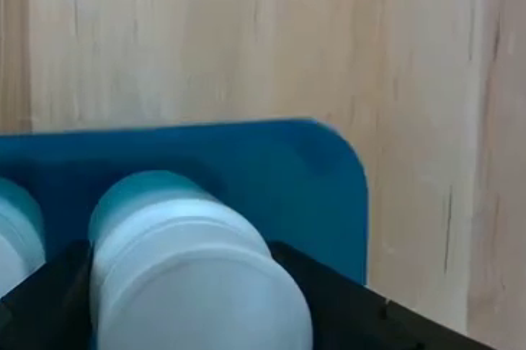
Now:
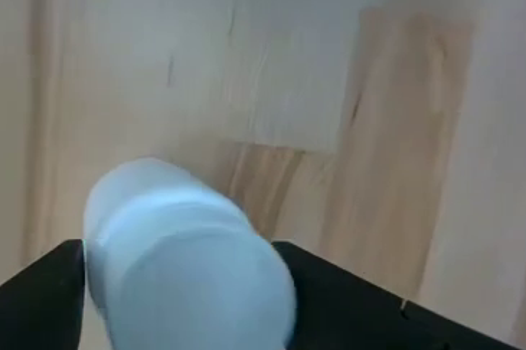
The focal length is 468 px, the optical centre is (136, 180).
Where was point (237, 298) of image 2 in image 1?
moved
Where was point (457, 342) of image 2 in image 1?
on the gripper
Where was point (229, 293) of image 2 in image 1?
moved
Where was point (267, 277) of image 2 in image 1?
moved
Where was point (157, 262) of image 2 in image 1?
moved
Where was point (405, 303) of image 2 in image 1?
on the gripper
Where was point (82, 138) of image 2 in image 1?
out of view
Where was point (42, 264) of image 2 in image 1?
on the gripper
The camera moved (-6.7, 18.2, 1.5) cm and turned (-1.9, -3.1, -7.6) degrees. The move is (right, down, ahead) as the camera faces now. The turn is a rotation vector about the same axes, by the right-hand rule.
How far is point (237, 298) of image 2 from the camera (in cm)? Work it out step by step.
Same point in image 1: it moved, so can't triangulate
Estimated depth: about 8.7 cm
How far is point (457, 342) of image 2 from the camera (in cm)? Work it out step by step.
Same point in image 1: it moves with the camera, so can't triangulate
Estimated depth: about 6.2 cm
